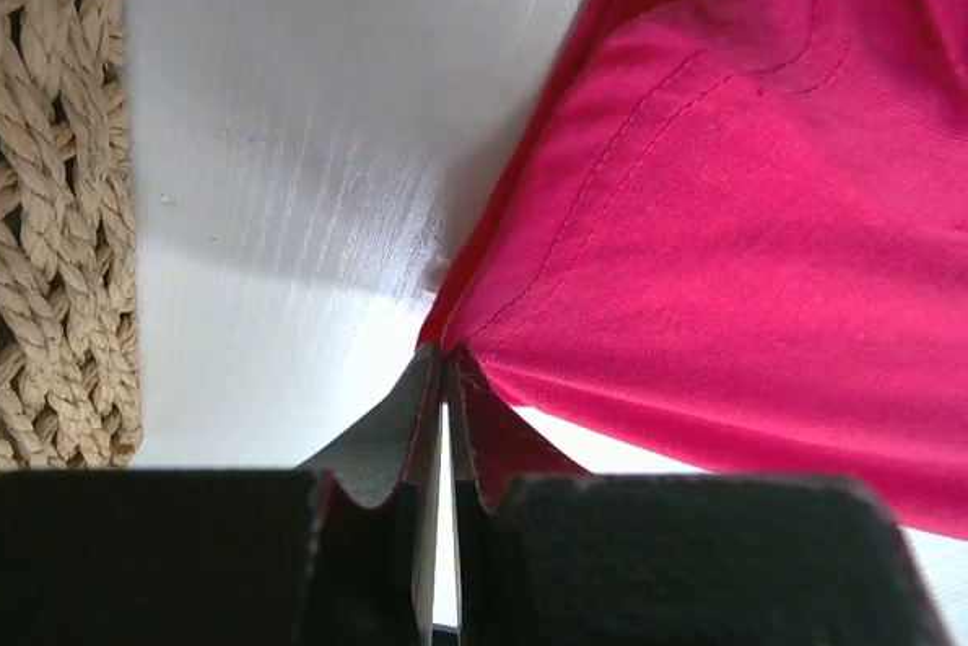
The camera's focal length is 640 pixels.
Ignoring left-right and up-down, how far ahead of the fingers along the gripper's axis is the cloth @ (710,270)?
0.8 centimeters
The cloth, left or right of the fingertips, and how much?
[a] right 5.8 centimeters
[b] left 5.8 centimeters
a
